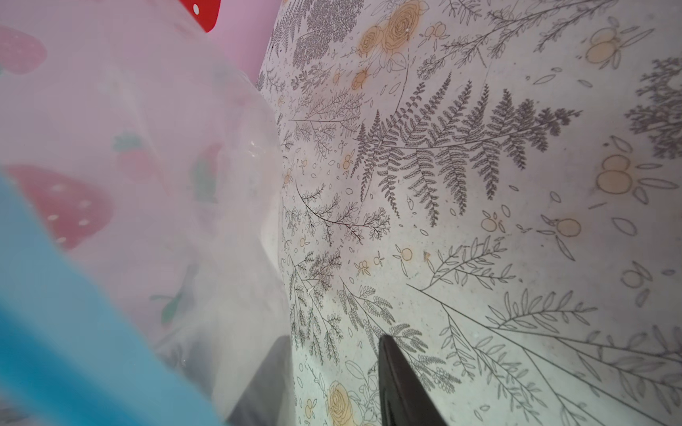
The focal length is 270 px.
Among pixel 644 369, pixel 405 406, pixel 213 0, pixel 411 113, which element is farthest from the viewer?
pixel 213 0

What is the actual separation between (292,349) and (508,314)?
0.20 m

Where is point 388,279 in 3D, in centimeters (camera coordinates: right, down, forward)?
(3.5, 4.5, 19.8)

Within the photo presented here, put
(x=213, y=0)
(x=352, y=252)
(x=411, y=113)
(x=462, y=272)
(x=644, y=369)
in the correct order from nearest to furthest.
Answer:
(x=644, y=369)
(x=462, y=272)
(x=411, y=113)
(x=352, y=252)
(x=213, y=0)

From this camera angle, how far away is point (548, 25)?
0.479 feet

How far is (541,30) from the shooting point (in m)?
0.15

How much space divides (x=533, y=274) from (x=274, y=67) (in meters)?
0.47

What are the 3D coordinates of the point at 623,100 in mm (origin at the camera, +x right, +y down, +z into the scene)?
(125, -47, 119)

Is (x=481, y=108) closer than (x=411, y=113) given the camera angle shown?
Yes

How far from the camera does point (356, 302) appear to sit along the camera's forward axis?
21.8 centimetres

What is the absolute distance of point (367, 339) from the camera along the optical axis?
0.20 meters

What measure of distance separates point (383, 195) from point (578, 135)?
12.0 centimetres

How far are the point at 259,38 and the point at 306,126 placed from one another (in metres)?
0.36

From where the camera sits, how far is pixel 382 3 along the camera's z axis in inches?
10.30

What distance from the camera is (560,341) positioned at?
4.84 inches

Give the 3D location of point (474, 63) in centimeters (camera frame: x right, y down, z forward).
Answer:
(8.8, -9.3, 17.6)

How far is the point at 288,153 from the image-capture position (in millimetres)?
360

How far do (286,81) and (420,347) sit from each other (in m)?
0.39

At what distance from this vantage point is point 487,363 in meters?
0.14

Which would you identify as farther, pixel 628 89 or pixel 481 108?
pixel 481 108

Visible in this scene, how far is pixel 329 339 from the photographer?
0.23m

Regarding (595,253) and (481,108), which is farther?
(481,108)

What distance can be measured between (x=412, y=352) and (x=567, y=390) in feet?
0.25
